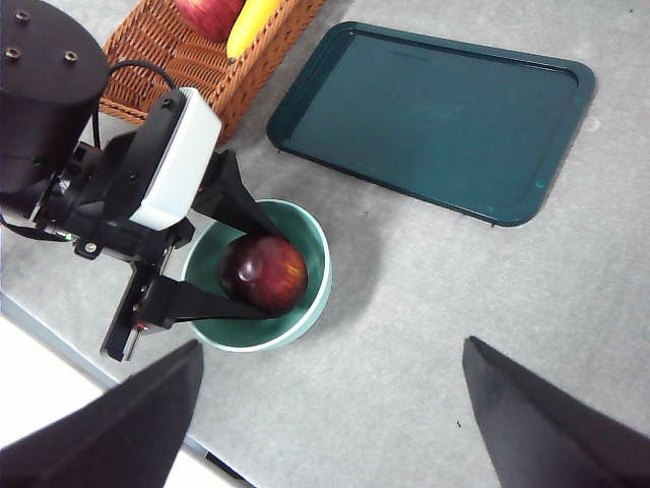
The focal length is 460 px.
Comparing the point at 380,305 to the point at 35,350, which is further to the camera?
the point at 35,350

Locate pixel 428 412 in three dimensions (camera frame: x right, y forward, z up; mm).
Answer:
(66, 318, -117)

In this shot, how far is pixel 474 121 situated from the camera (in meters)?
0.399

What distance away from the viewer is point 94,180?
0.245 meters

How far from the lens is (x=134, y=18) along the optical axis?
0.508m

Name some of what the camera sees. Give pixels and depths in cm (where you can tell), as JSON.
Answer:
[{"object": "dark green tray", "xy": [447, 122], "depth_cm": 40.7}, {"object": "bowl", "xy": [317, 266]}, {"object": "plum", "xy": [265, 272], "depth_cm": 31.7}]

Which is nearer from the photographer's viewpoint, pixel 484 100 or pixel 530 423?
pixel 530 423

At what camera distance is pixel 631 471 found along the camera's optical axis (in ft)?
0.216

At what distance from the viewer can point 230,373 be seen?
14.57 inches

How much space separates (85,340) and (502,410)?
421 mm

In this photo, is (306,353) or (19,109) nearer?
(19,109)

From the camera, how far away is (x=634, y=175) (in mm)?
345

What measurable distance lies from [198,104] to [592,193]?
0.953ft

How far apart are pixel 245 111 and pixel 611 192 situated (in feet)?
1.134

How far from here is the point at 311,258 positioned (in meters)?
0.370

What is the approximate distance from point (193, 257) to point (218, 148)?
15.9cm

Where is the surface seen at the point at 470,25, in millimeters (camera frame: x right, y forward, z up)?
(134, 448, 211)

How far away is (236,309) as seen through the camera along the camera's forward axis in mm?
303
